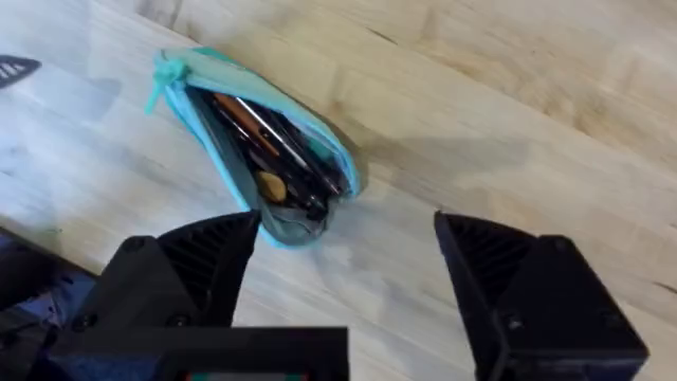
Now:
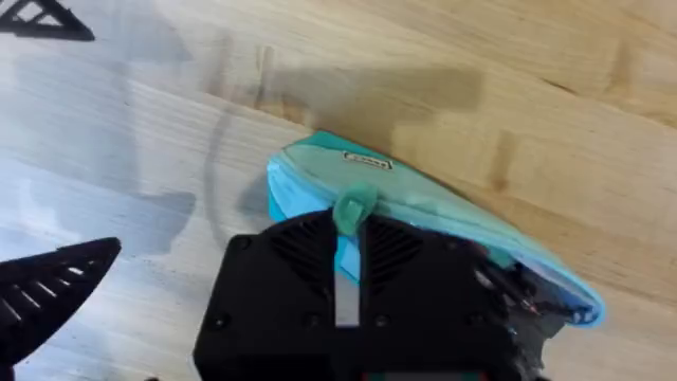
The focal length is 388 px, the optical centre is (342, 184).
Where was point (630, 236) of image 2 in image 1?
[435, 157]
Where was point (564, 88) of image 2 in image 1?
[385, 37]
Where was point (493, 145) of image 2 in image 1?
[331, 73]
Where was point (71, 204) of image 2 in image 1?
[43, 79]
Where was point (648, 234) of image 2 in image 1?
[449, 158]
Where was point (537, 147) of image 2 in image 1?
[364, 79]
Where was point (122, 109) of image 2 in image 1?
[84, 19]
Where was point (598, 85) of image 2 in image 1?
[411, 38]
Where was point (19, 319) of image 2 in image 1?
out of view
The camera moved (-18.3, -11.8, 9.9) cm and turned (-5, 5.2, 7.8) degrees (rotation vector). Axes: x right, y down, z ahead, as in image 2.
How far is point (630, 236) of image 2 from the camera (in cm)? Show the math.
Same point in image 1: (435, 157)
Lens distortion: small
With the camera's turn undone = (435, 157) rotated by (5, -5.2, -7.8) degrees = (393, 114)
Disparity in x = 393 - 630 = -237 px
Pixels from centre = 393 - 342 = 51 px
Depth = (focal length * move right - pixels from centre * move ahead) / disparity = (388 * (-18.3) - 51 * 9.9) / (-237) = (-7100.4 - 504.9) / (-237) = -7605.3 / (-237) = 32.1 cm
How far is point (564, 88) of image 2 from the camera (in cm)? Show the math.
Same point in image 1: (385, 37)
Lens distortion: small
With the camera's turn undone = (385, 37) rotated by (5, -5.2, -7.8) degrees = (327, -5)
Disparity in x = 327 - 564 = -237 px
Pixels from centre = 327 - 342 = -15 px
Depth = (focal length * move right - pixels from centre * move ahead) / disparity = (388 * (-18.3) - (-15) * 9.9) / (-237) = (-7100.4 - (-148.5)) / (-237) = -6951.9 / (-237) = 29.3 cm
